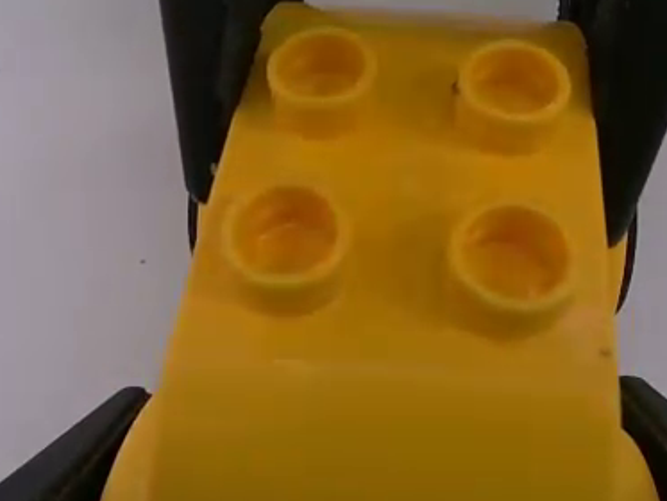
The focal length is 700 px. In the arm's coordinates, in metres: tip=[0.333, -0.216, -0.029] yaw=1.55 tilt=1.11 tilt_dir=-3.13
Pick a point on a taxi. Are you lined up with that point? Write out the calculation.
Taxi: at (415, 314)
Where the gripper would land if lowered vertically: (378, 423)
Error right in the image ≈ 0.006 m
Error up in the image ≈ -0.007 m (measured in the arm's xy plane; from this camera angle, the point appears above the landing spot)
Image right, in the arm's axes = (cos(yaw), sin(yaw)) = (cos(1.55), sin(1.55)) = (0.021, 1.000)
Image up, in the arm's axes = (-sin(yaw), cos(yaw)) = (-1.000, 0.021)
Move = error right * image right + error up * image up = 0.006 * (0.021, 1.000) + (-0.007) * (-1.000, 0.021) = (0.007, 0.006) m
New position = tip + move = (0.333, -0.216) + (0.007, 0.006) = (0.340, -0.210) m
Length of the move = sqrt(0.007^2 + 0.006^2) = 0.009 m
Lined up (within 0.02 m)? 0.009 < 0.02, so yes
